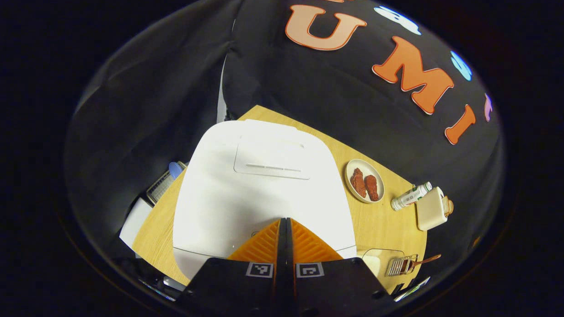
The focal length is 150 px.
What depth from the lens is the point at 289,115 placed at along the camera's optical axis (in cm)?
75.6

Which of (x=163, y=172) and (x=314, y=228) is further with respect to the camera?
(x=163, y=172)

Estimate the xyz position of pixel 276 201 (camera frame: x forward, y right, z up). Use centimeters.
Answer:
(18.5, -0.8, -6.5)

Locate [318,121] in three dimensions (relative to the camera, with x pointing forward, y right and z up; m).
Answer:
(0.694, 0.179, 0.211)

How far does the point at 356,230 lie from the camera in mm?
333

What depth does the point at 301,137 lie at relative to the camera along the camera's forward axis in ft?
0.944

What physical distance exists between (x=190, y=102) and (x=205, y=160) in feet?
2.103

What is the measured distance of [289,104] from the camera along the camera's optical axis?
708mm

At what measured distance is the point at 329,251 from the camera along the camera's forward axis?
0.274ft

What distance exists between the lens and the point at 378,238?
0.321 metres

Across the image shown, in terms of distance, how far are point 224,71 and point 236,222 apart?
88.5 centimetres

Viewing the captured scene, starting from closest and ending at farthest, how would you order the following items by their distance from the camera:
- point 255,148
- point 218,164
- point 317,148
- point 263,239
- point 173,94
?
point 263,239 < point 218,164 < point 255,148 < point 317,148 < point 173,94

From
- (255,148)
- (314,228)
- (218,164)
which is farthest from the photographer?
(255,148)

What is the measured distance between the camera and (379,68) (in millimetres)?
367

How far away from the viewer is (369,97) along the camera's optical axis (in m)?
0.479

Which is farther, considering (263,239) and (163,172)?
(163,172)

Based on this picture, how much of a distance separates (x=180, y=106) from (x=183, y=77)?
0.166 m

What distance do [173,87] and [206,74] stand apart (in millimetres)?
214

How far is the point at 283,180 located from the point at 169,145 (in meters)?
0.725

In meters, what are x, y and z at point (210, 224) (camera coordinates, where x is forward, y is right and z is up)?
(0.137, -0.083, -0.084)

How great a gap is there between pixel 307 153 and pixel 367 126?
48.3 centimetres

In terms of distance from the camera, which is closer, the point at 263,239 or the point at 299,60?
the point at 263,239

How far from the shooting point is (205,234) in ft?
0.411
